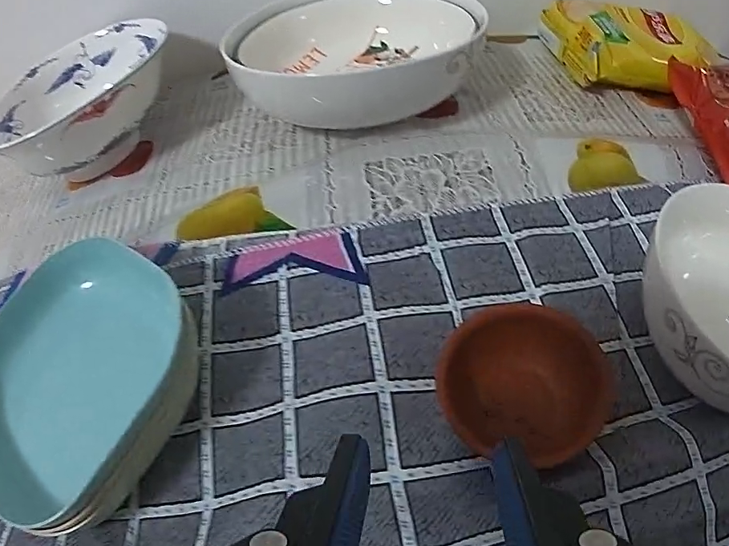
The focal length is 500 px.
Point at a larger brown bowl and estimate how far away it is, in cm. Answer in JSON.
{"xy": [521, 382], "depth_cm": 20.9}
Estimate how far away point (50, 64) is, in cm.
30.4
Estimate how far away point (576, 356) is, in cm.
20.3
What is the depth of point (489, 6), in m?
0.410
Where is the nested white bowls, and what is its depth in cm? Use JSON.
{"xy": [358, 55], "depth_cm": 37.5}
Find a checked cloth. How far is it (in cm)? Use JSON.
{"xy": [358, 329], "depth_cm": 23.5}
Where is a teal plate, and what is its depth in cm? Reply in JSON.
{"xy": [69, 378], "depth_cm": 20.8}
